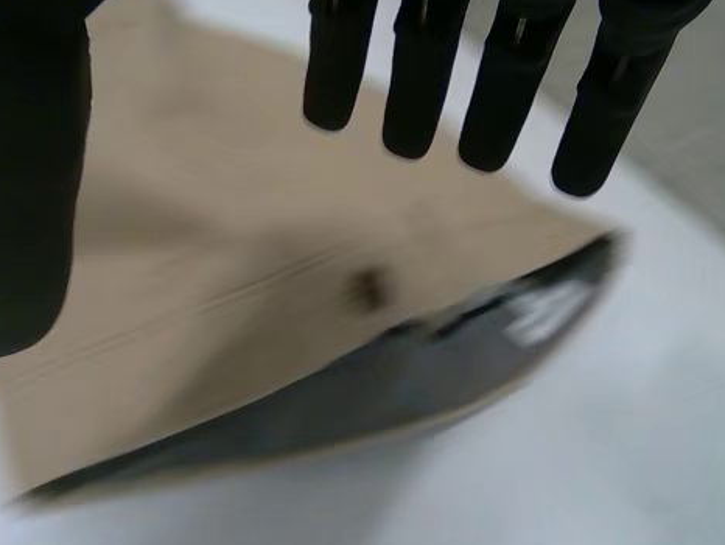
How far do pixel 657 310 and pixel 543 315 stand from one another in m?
0.12

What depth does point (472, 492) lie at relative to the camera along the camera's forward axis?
27.1 cm

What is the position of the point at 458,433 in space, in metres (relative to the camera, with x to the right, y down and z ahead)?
(0.045, 0.077, 0.291)

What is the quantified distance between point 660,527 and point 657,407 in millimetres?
85

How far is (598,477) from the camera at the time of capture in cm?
31.0

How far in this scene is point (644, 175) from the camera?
25.03 inches

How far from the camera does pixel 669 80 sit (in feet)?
1.95

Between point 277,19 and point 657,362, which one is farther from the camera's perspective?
point 277,19

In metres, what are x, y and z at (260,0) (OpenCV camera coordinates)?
(-0.089, -0.235, 0.535)

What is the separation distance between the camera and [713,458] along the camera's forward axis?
36.0 cm

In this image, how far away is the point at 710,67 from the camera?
0.57 m

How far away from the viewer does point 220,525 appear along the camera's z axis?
217 mm

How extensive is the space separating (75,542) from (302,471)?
0.09 meters

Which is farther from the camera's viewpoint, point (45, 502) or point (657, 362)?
point (657, 362)

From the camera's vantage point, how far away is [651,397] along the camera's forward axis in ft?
1.23

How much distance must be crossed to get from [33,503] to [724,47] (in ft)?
2.06

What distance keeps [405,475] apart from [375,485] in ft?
0.05

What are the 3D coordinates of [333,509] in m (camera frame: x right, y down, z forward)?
(-0.011, 0.094, 0.239)

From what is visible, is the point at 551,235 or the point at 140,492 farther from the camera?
the point at 551,235

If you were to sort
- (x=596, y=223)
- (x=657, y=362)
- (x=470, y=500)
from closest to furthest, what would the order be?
(x=470, y=500) → (x=657, y=362) → (x=596, y=223)

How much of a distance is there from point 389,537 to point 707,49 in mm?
538

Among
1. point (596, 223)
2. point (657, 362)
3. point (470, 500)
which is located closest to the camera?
point (470, 500)

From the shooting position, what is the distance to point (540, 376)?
0.35m
